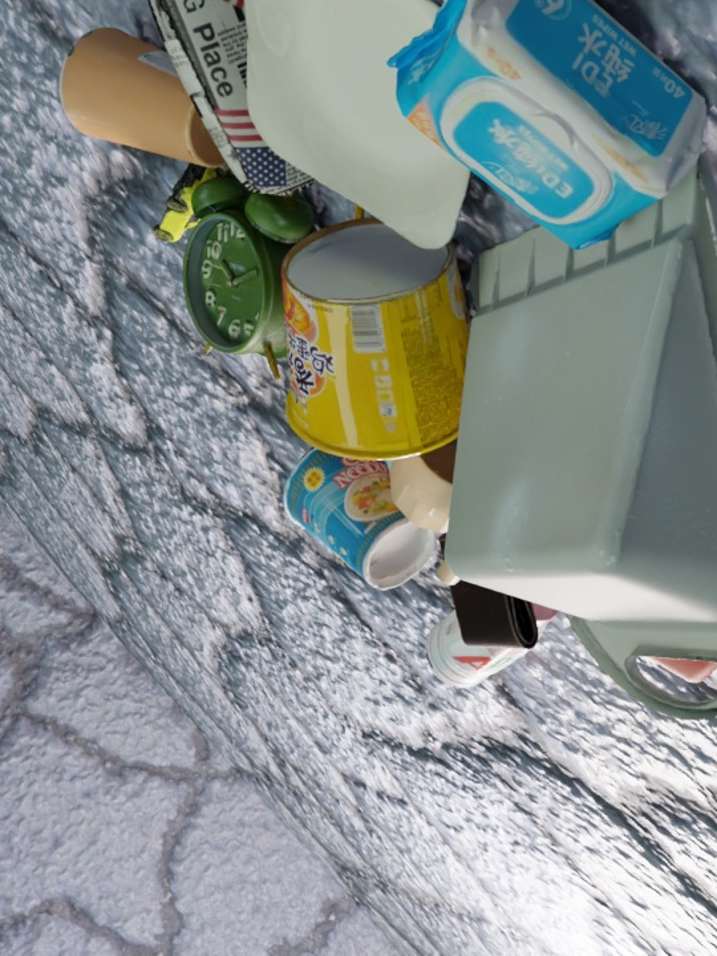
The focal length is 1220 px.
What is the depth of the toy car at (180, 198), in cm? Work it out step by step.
Edge pixels: (202, 166), (165, 242)
Actual size ≈ 6.6 cm
Size in the image = √((202 - 165)² + (242 - 166)²) = 85 px
Depth = focal length · actual size / size in the image = 1220 · 6.6 / 85 = 94.7 cm
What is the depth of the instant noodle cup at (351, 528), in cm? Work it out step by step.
Edge pixels: (301, 460), (429, 566)
Actual size ≈ 13.7 cm
Size in the image = √((429 - 301)² + (566 - 460)²) = 166 px
Depth = focal length · actual size / size in the image = 1220 · 13.7 / 166 = 100.7 cm
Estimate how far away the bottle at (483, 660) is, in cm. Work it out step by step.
Edge pixels: (432, 628), (554, 618)
Actual size ≈ 10.5 cm
Size in the image = √((554 - 432)² + (628 - 618)²) = 122 px
Depth = focal length · actual size / size in the image = 1220 · 10.5 / 122 = 105.0 cm
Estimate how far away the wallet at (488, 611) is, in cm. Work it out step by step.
Edge pixels: (455, 613), (534, 613)
Actual size ≈ 6.1 cm
Size in the image = 534 - 455 = 79 px
Depth = focal length · actual size / size in the image = 1220 · 6.1 / 79 = 94.2 cm
